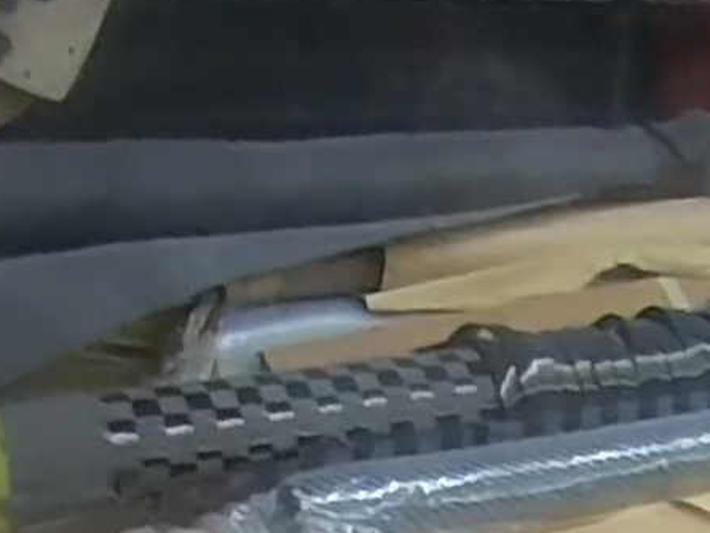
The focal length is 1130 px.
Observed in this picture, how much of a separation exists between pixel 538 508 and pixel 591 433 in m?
0.09

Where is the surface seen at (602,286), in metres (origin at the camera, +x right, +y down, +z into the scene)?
(0.241, 0.019, 1.086)

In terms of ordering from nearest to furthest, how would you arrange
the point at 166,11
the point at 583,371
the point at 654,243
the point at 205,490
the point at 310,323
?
the point at 205,490 → the point at 583,371 → the point at 310,323 → the point at 654,243 → the point at 166,11

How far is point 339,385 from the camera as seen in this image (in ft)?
2.74

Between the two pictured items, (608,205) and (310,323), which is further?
(608,205)

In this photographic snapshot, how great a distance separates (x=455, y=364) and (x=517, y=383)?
0.06 meters

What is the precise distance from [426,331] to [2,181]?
16.11 inches

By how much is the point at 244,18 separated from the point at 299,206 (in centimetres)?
22.3

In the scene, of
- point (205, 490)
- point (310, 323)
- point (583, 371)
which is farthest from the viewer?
point (310, 323)

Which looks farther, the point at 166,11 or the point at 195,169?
the point at 166,11

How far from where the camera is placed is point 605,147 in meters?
1.15

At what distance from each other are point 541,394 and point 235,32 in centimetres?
57.5

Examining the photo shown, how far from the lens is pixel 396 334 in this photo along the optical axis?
3.442ft

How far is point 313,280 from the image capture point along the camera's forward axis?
103.7cm

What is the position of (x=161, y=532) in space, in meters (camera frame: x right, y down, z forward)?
(-0.125, 0.174, 0.752)

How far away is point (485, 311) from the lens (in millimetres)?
1076

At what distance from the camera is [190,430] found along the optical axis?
2.577 ft

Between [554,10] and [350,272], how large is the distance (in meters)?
0.36

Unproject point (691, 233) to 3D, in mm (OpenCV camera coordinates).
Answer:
(345, -33, 1138)

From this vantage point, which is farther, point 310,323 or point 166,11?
point 166,11

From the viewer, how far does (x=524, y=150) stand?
1.11 m

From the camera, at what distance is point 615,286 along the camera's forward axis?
109.3 cm

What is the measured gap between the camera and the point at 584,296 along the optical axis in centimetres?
109.0
